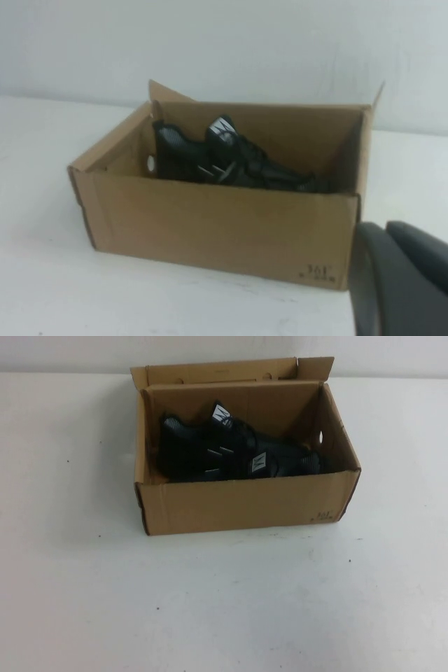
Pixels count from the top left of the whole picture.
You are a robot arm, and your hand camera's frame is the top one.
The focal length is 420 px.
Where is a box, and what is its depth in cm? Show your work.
Pixel: (224, 224)
Edge pixels: (71, 163), (362, 198)
Size in pixels = √((362 - 71)² + (198 - 163)²) = 293 px
Physical size ≈ 32.0 cm
Distance = focal length · physical size / size in pixels = 420 · 32.0 / 293 = 45.9 cm
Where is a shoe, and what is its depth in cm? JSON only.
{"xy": [210, 157], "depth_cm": 57.5}
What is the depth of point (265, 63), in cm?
79.9
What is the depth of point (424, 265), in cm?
9.4
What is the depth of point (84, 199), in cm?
49.8
